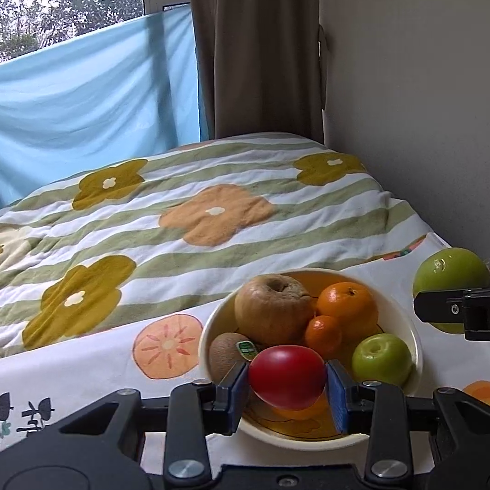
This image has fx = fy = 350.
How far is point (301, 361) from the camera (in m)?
0.137
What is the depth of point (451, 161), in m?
0.837
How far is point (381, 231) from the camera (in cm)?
77.3
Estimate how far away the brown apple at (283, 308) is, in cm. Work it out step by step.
Real size ≈ 7.1 cm
Endpoints: (234, 315), (314, 305)
Size in pixels = √((314 − 234)² + (315 − 305)²) = 81 px
Depth = focal length × real size / size in pixels = 350 × 7.1 / 81 = 30.7 cm
